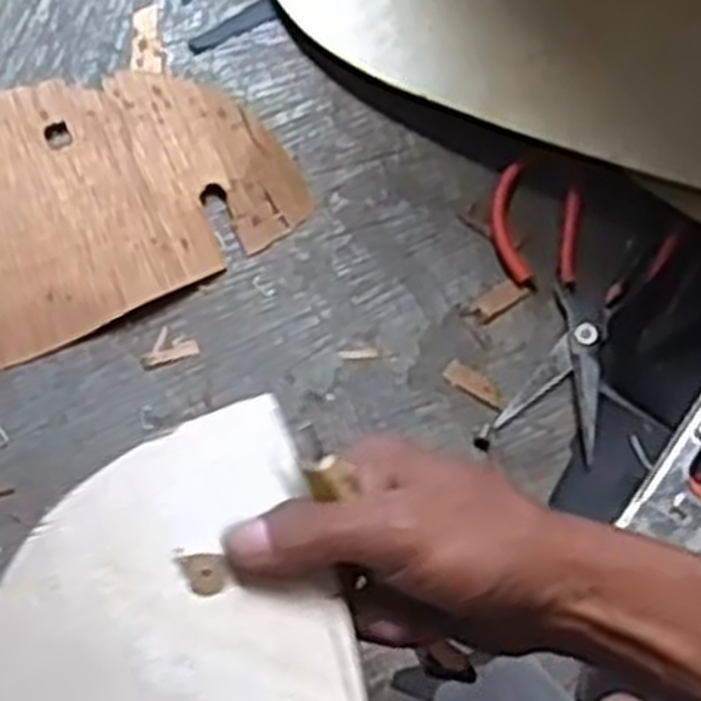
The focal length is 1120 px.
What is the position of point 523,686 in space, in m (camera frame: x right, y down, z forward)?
(0.085, 0.169, 0.565)

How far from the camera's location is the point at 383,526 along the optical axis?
387 millimetres

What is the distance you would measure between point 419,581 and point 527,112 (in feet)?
1.066

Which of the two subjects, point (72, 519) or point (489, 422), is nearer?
point (72, 519)

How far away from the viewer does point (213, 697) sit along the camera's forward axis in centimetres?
40.4

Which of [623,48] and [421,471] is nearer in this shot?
[421,471]

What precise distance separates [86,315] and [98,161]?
9.0cm

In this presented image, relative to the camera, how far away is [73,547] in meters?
0.401

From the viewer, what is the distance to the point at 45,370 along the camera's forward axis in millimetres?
603

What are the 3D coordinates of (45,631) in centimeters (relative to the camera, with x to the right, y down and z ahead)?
(-11.2, 10.4, 39.7)

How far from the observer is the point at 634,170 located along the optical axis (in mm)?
618

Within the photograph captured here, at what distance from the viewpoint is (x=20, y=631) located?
15.55 inches

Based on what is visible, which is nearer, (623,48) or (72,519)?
(72,519)

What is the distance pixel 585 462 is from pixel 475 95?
0.207 metres

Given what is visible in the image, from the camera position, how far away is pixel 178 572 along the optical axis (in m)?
0.406

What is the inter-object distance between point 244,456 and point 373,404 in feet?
0.685

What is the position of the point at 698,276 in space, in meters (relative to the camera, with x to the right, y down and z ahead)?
(0.184, -0.038, 0.634)

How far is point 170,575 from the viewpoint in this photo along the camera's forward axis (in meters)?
0.405

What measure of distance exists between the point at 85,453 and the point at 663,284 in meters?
0.325

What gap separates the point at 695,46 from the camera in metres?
0.635

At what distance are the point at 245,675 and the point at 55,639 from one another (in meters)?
0.072
